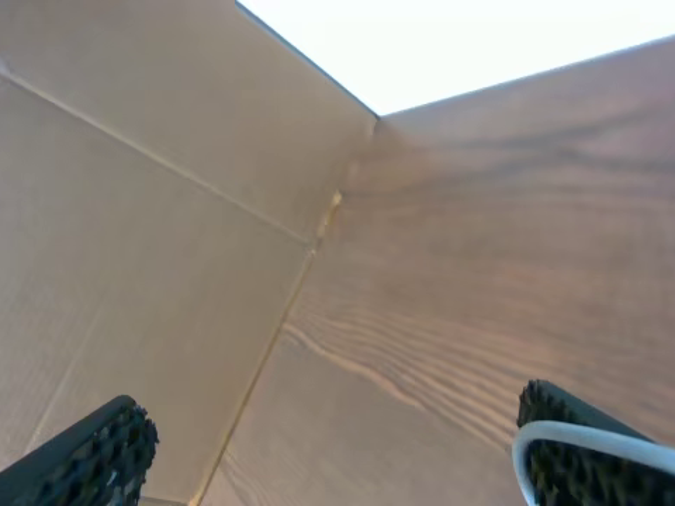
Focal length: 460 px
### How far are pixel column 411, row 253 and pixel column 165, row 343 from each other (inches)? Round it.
~12 inches

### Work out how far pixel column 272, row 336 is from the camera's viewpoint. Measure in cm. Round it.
~62 centimeters

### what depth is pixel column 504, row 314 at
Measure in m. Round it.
~0.36 meters

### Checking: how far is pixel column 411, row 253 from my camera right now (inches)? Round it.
~19 inches

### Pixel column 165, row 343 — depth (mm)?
~547 millimeters

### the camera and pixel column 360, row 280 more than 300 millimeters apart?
Yep

